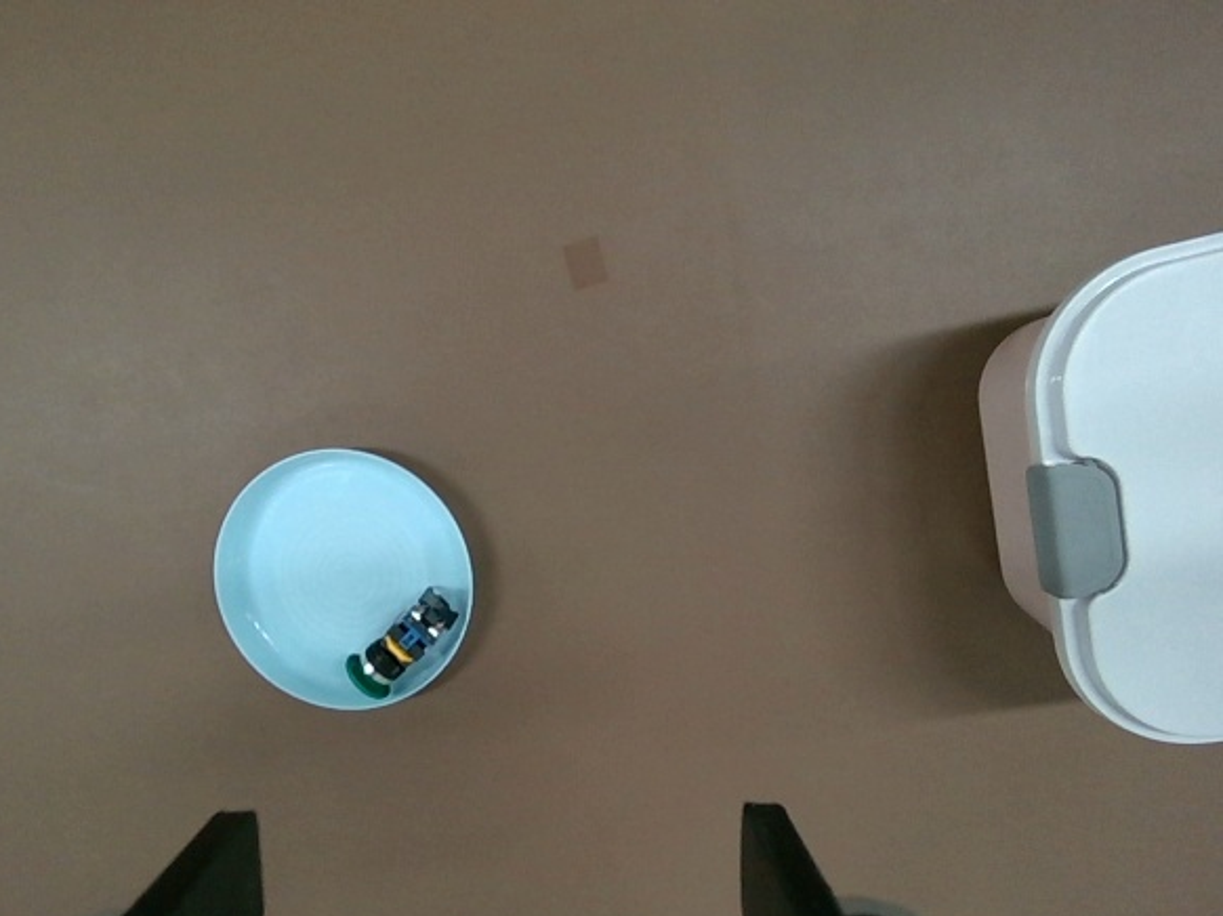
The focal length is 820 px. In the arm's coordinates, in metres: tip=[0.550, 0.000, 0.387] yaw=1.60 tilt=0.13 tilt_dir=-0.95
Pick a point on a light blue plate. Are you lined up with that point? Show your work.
Light blue plate: at (333, 540)
Where the gripper would land: (607, 508)
Error right in the picture ≈ -0.194 m
Error up in the picture ≈ -0.021 m
Picture right, in the arm's axes = (cos(yaw), sin(yaw)) = (cos(1.60), sin(1.60)) = (-0.029, 1.000)
Picture up, in the arm's axes = (-sin(yaw), cos(yaw)) = (-1.000, -0.029)
Move = error right × picture right + error up × picture up = -0.194 × (-0.029, 1.000) + (-0.021) × (-1.000, -0.029) = (0.027, -0.193) m
Target = tip + move = (0.550, 0.000) + (0.027, -0.193) = (0.577, -0.193) m
Length of the move = √(0.027² + (-0.193)²) = 0.195 m
Lined up (within 0.02 m)? 0.195 ≥ 0.02, so no
